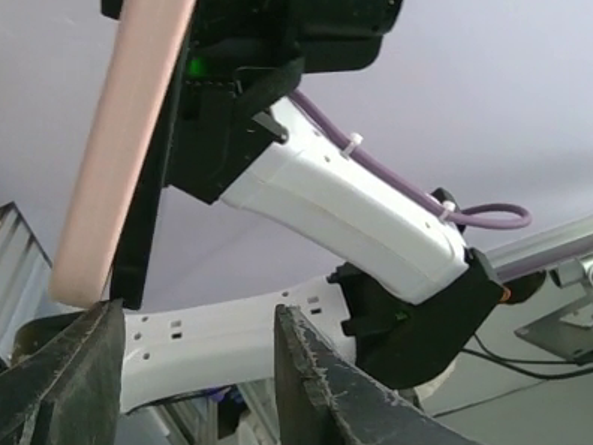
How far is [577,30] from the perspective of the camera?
723mm

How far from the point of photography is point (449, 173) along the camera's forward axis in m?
0.784

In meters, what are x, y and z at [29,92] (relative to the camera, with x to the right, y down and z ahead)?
(-0.291, -0.142, 0.671)

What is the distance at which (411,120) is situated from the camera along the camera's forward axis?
747 mm

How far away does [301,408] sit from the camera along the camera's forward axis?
9.6cm

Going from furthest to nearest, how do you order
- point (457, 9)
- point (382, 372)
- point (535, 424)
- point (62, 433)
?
point (535, 424) > point (457, 9) > point (382, 372) > point (62, 433)

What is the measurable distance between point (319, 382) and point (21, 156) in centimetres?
69.7

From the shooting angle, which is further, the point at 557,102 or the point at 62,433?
the point at 557,102

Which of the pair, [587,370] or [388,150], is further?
[388,150]

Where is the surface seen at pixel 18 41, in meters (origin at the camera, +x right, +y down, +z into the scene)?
(-0.290, -0.190, 0.642)

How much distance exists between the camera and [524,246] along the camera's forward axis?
0.812 m

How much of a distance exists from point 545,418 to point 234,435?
2325mm

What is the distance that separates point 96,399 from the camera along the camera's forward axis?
0.113m

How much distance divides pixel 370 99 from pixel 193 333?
1.228ft

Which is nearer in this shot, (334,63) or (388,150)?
(334,63)

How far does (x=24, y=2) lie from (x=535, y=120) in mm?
575

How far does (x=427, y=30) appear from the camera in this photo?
705 mm

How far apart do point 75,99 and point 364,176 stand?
417 mm

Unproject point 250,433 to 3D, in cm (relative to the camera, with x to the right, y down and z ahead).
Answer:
(-10.0, 44.9, 137.6)

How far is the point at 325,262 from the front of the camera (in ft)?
2.689

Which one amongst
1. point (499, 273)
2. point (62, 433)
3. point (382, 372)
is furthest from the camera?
point (499, 273)

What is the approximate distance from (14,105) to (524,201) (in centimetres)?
60.8

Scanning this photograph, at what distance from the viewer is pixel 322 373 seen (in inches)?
3.97
